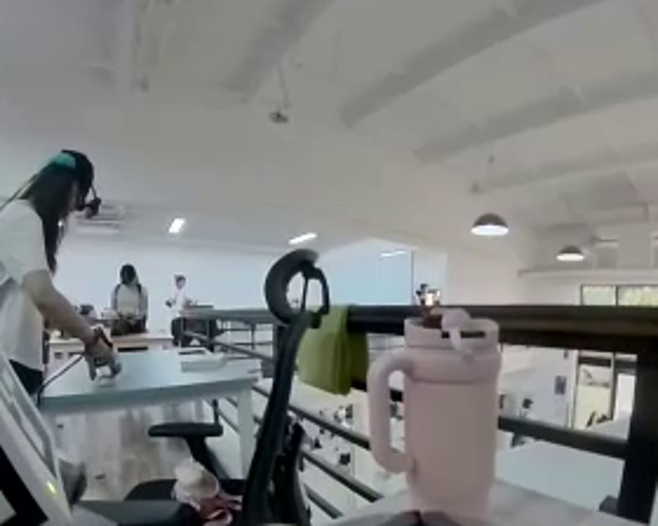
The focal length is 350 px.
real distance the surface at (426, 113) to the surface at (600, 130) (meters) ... 2.4
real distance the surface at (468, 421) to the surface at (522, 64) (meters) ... 4.3
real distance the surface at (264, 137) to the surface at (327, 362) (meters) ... 4.6
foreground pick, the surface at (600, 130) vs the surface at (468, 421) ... surface at (468, 421)
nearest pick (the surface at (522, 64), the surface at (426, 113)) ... surface at (522, 64)
